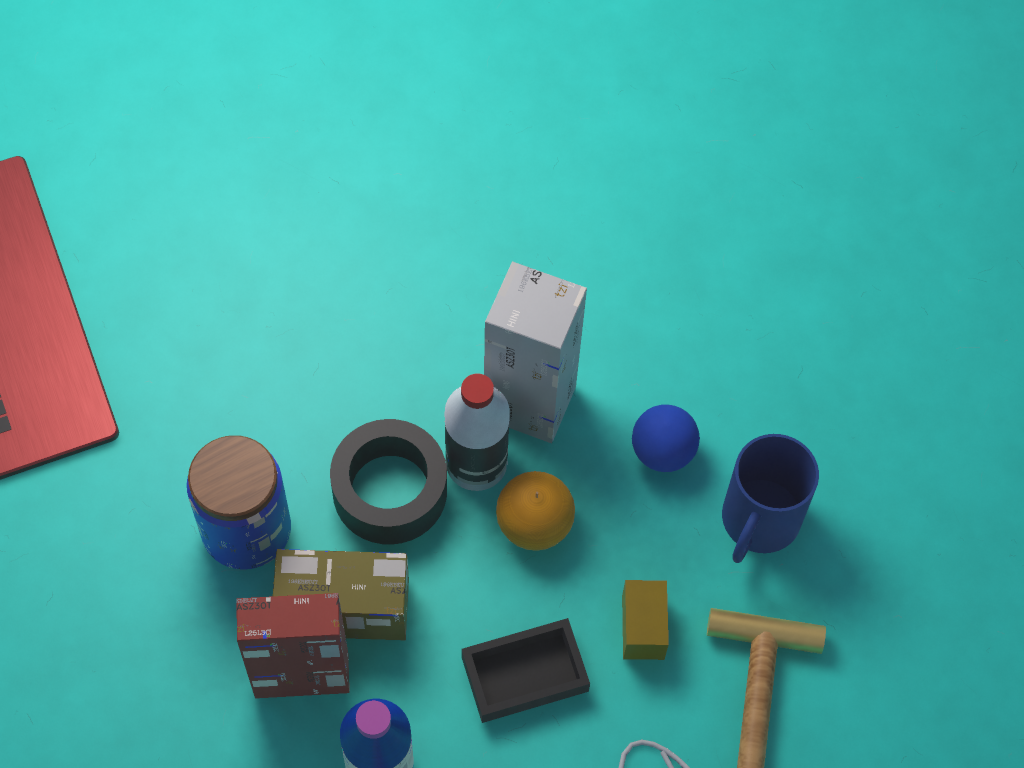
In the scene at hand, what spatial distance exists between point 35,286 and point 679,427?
2.216 feet

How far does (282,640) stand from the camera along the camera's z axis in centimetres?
179.8

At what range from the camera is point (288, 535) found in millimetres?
2004

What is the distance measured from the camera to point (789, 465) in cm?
199.8

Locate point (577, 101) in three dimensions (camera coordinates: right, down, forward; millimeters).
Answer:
(71, -306, 2240)

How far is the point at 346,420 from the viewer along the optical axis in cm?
207.1

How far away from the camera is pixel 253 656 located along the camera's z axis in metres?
1.832

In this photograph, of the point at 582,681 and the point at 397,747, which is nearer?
the point at 397,747

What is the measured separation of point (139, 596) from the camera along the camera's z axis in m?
1.987

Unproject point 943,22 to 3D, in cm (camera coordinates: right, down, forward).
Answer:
(47.9, -40.2, 229.5)

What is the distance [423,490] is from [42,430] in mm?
389

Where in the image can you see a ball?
(665, 438)

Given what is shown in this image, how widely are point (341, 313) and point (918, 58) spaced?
2.301 ft

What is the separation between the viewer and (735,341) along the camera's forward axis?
6.950 ft

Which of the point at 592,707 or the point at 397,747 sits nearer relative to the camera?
the point at 397,747

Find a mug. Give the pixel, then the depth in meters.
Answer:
[771, 484], 2.046 meters

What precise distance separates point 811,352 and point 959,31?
442 millimetres

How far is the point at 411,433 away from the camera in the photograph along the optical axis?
6.608ft

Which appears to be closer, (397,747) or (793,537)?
(397,747)
